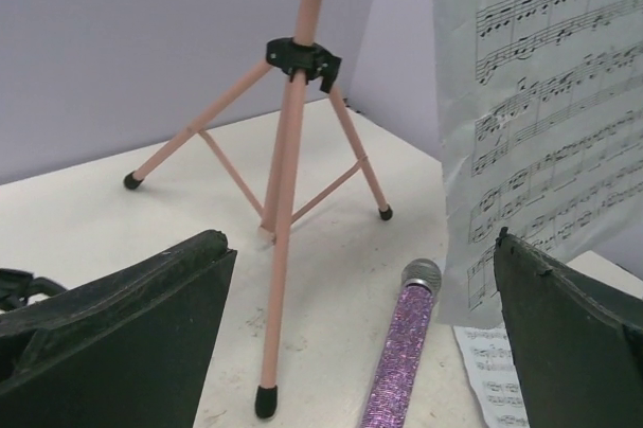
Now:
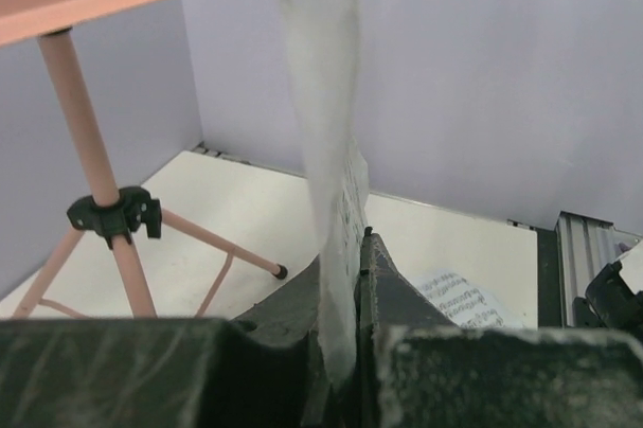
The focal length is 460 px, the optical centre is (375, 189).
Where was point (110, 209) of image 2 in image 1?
[304, 48]
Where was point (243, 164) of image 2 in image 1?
[376, 125]
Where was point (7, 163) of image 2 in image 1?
[208, 34]
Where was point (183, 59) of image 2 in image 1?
[362, 18]
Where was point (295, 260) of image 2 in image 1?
[404, 210]
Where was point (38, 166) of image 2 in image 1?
[226, 48]
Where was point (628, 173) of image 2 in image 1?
out of view
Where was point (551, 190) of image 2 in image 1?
out of view
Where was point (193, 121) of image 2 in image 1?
[347, 76]
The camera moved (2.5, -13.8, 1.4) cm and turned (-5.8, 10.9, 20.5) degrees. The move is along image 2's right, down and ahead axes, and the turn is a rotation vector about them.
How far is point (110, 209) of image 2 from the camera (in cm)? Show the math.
Same point in image 1: (304, 48)
Lens distortion: small
With the camera's turn undone = (304, 48) rotated by (5.8, -10.9, -20.5) degrees = (149, 40)
Shift in y = 40 - 209 = -169 px
Pixels from centre = 40 - 189 = -149 px
Depth = (focal length × move down - pixels from centre × move ahead) / shift = (460 × (-13.8) - (-149) × 1.4) / (-169) = (-6348 - (-208.6)) / (-169) = -6139.4 / (-169) = 36.3 cm
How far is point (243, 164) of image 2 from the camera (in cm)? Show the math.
Same point in image 1: (376, 125)
Lens distortion: small
With the camera's turn undone = (376, 125) rotated by (5.8, -10.9, -20.5) degrees = (256, 95)
Shift in y = 95 - 164 = -69 px
Pixels from centre = 95 - 189 = -94 px
Depth = (focal length × move down - pixels from centre × move ahead) / shift = (460 × (-13.8) - (-94) × 1.4) / (-69) = (-6348 - (-131.6)) / (-69) = -6216.4 / (-69) = 90.1 cm
